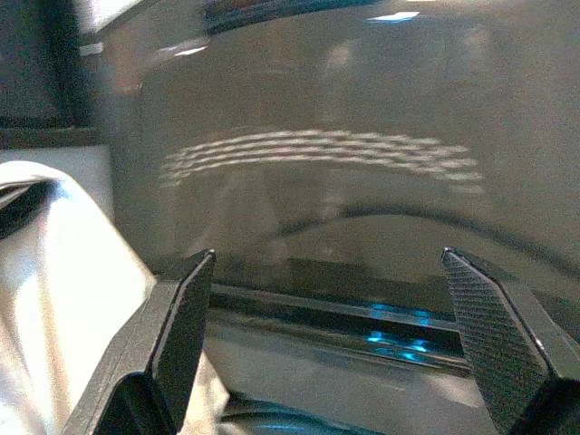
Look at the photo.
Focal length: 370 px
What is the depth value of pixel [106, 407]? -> 6.2 cm, roughly.
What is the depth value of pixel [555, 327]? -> 7.3 cm, roughly.
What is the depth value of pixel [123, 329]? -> 7.6 cm, roughly.
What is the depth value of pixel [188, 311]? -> 8.6 cm, roughly.
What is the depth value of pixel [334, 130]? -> 28.2 cm, roughly.
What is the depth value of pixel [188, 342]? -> 8.7 cm, roughly.
